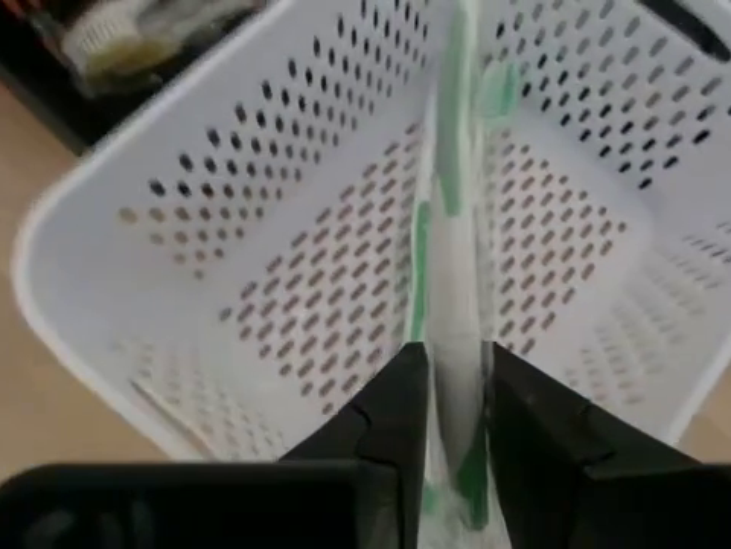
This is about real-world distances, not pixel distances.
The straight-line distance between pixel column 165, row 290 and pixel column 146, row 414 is 2.9in.
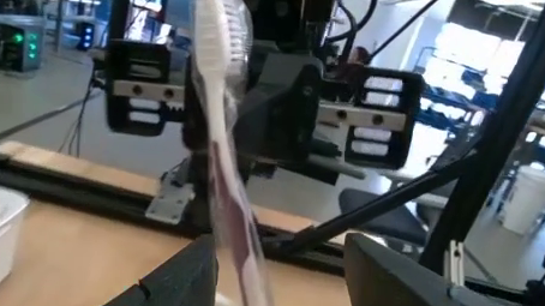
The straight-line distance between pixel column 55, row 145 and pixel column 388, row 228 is 89.5in.
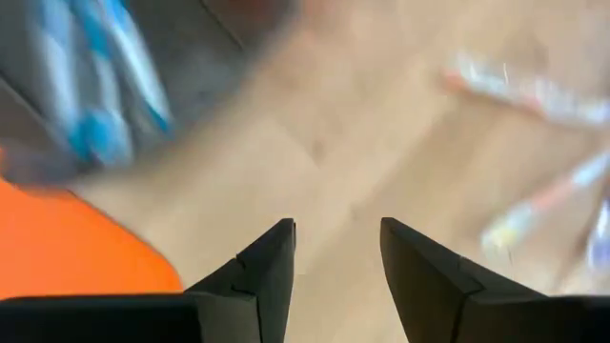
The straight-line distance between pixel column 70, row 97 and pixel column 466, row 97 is 10.9in.
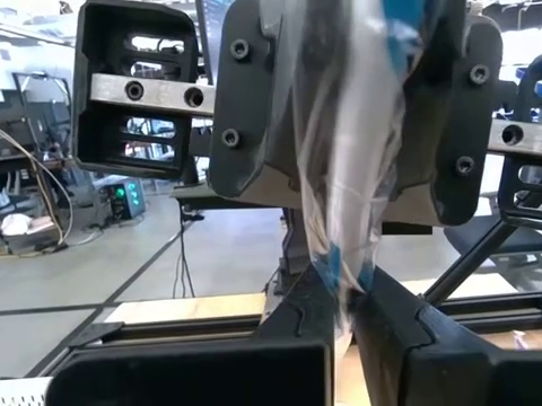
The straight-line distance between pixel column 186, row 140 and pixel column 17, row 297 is 138.0in.
